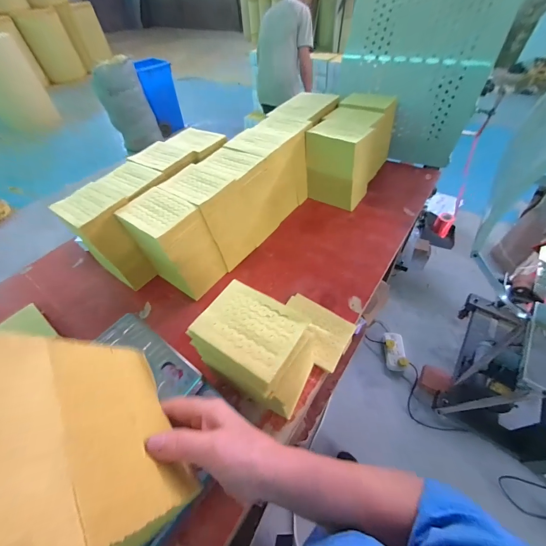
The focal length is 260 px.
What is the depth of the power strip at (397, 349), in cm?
142.3
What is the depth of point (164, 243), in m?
0.587
